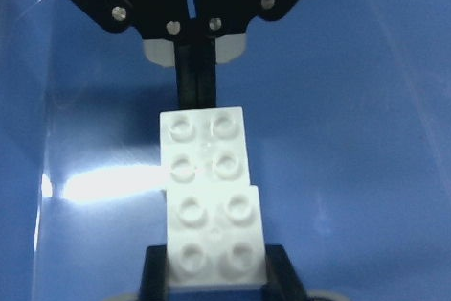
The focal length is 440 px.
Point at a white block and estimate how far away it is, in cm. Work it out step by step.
Pixel: (214, 226)
Edges: (213, 188), (217, 290)
Size in the image = √((217 - 213)² + (290 - 188)²) = 102 px
Actual size ≈ 3.2 cm
Depth = focal length × actual size / size in the image = 440 × 3.2 / 102 = 13.8 cm
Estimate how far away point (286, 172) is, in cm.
17.6
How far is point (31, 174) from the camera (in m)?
0.18
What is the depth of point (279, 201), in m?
0.17
